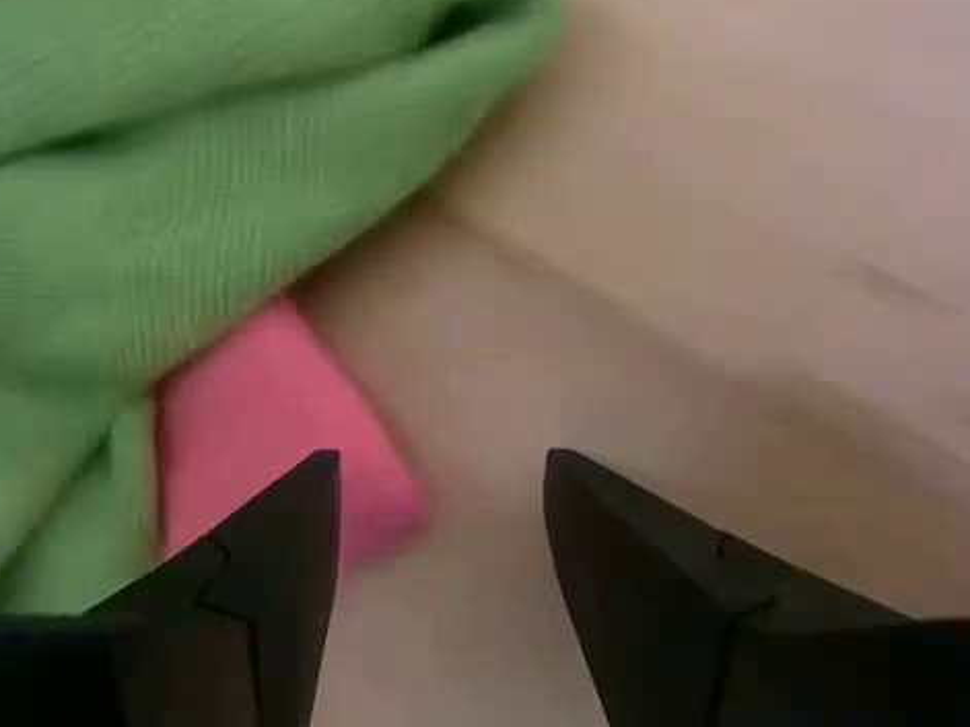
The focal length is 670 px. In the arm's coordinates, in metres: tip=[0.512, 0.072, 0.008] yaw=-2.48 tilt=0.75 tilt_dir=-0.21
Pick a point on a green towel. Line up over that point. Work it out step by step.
Green towel: pixel (48, 233)
Spot straight below the gripper: (492, 475)
Offset right in the picture ≈ -0.061 m
Offset up in the picture ≈ 0.041 m
Picture right, in the arm's axes = (cos(yaw), sin(yaw)) = (cos(-2.48), sin(-2.48)) = (-0.789, -0.614)
Picture up, in the arm's axes = (-sin(yaw), cos(yaw)) = (0.614, -0.789)
Move = offset right × picture right + offset up × picture up = -0.061 × (-0.789, -0.614) + 0.041 × (0.614, -0.789) = (0.073, 0.005) m
Goal = tip + move = (0.512, 0.072) + (0.073, 0.005) = (0.585, 0.077) m
Length of the move = √(0.073² + 0.005²) = 0.073 m
Lined up before moving (within 0.02 m)? 0.073 ≥ 0.02, so no
